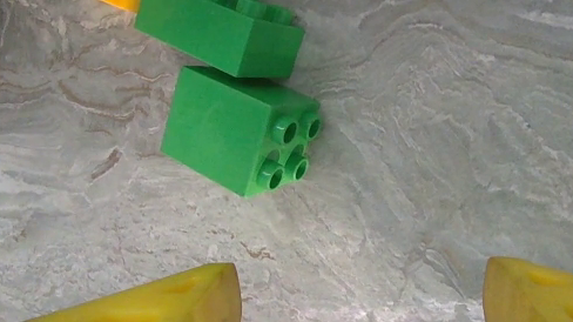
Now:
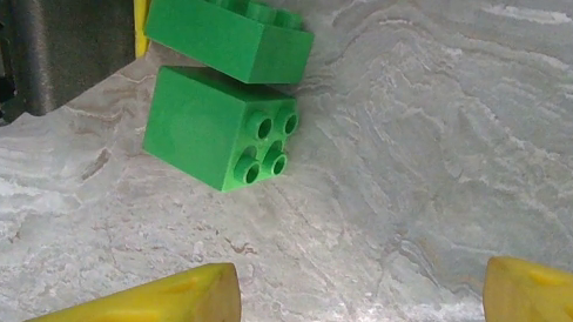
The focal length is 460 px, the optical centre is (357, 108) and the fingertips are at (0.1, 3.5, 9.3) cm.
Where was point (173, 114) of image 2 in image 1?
[193, 116]
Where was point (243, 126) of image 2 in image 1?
[268, 130]
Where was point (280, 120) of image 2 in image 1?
[303, 124]
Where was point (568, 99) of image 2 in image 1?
out of view
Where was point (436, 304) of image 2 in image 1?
[461, 316]
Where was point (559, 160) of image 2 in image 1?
out of view
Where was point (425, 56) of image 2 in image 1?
[456, 62]
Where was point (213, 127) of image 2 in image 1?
[235, 130]
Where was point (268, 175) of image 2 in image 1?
[289, 180]
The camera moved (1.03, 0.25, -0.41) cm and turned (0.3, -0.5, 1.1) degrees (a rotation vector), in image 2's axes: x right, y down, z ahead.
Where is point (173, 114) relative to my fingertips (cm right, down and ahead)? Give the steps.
Match in image 1: (193, 116)
Lens distortion: small
Corrected for the turn = (193, 116) rotated by (-0.3, 0.5, -1.1) degrees = (198, 121)
Disparity in x = 198 − 173 = 25 px
Pixels from centre = 198 − 357 = -159 px
Depth = (focal length × move right − pixels from centre × move ahead) ÷ disparity = (460 × 1.03 − (-159) × (-0.41)) ÷ 25 = (473.8 − 65.19) ÷ 25 = 408.61 ÷ 25 = 16.3 cm
Right of the camera = (x − centre x) × depth ÷ focal length = (173 − 357) × 16.3 ÷ 460 = -6.5 cm
Down from the camera = (y − centre y) × depth ÷ focal length = (114 − 108) × 16.3 ÷ 460 = 0.2 cm
From the fingertips = (right, down, depth) − fingertips = (-6.5, 0.2, 16.3) − (0.1, 3.5, 9.3) = (-6.6, -3.3, 7.0) cm
Between the fingers? no
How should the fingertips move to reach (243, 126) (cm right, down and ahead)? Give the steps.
Match in image 1: (268, 130)
Lens distortion: small
Corrected for the turn = (268, 130) rotated by (-0.3, 0.5, -1.1) degrees = (273, 134)
Disparity in x = 273 − 243 = 30 px
Pixels from centre = 273 − 357 = -84 px
Depth = (focal length × move right − pixels from centre × move ahead) ÷ disparity = (460 × 1.03 − (-84) × (-0.41)) ÷ 30 = (473.8 − 34.44) ÷ 30 = 439.36 ÷ 30 = 14.6 cm
Right of the camera = (x − centre x) × depth ÷ focal length = (243 − 357) × 14.6 ÷ 460 = -3.6 cm
Down from the camera = (y − centre y) × depth ÷ focal length = (126 − 108) × 14.6 ÷ 460 = 0.6 cm
From the fingertips = (right, down, depth) − fingertips = (-3.6, 0.6, 14.6) − (0.1, 3.5, 9.3) = (-3.7, -2.9, 5.3) cm
Between the fingers? no
